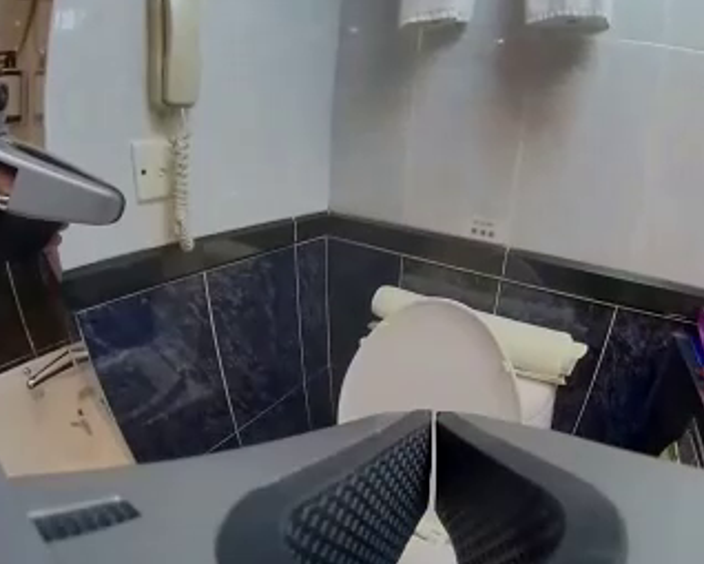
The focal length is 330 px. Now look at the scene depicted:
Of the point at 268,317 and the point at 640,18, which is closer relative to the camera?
the point at 640,18

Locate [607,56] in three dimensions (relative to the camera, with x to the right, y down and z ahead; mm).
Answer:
(404, -373, 369)

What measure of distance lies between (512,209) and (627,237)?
219mm

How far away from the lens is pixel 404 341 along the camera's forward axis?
0.57m

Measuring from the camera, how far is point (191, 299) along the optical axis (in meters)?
0.63

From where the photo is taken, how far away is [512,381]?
453mm

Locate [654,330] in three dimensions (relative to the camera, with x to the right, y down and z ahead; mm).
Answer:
(543, 107, 456)

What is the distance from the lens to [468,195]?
611mm

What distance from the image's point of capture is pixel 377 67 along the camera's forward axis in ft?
2.11

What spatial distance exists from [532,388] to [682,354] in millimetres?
272

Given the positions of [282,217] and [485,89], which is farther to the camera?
[282,217]

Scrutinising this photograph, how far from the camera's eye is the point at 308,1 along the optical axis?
23.29 inches

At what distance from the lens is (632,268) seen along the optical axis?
0.46 m

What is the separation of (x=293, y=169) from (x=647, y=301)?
769mm

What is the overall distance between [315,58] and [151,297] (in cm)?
58.6

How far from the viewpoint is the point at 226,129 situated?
1.906 ft

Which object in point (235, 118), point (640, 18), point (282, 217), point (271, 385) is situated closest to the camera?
point (640, 18)
